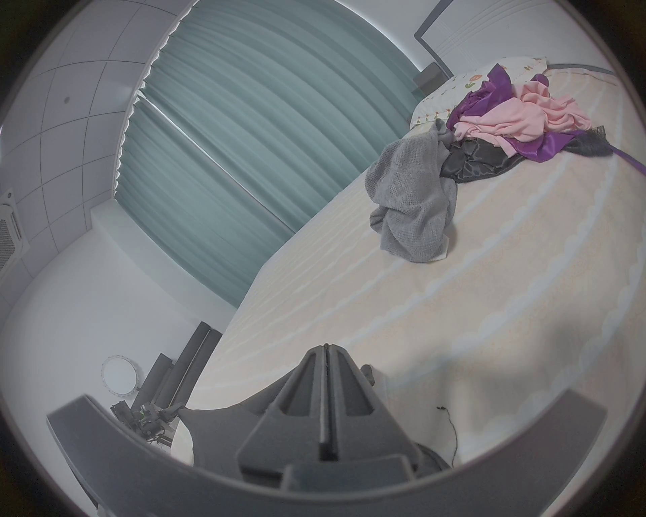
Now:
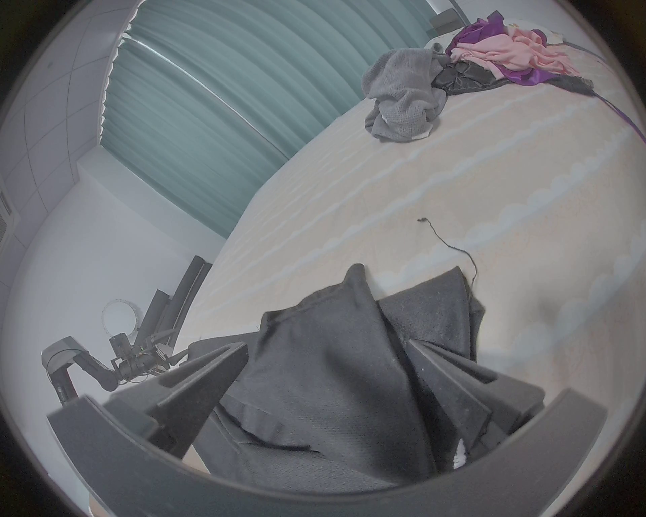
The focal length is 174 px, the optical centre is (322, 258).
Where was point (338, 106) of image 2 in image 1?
[339, 180]
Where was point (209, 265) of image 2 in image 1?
[216, 333]
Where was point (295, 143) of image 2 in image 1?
[300, 216]
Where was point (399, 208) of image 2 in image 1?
[417, 379]
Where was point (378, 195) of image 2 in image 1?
[394, 348]
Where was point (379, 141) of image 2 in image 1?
[388, 253]
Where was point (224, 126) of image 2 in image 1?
[232, 199]
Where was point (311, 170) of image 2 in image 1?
[317, 267]
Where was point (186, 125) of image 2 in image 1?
[196, 195]
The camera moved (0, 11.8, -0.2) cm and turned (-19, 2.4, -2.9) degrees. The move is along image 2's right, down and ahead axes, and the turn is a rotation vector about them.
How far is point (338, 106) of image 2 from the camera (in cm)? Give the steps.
In image 1: (339, 180)
Lens distortion: too large to triangulate
Depth ≈ 104.3 cm
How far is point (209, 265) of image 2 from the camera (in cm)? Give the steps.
In image 1: (216, 333)
Lens distortion: too large to triangulate
Depth ≈ 214.0 cm
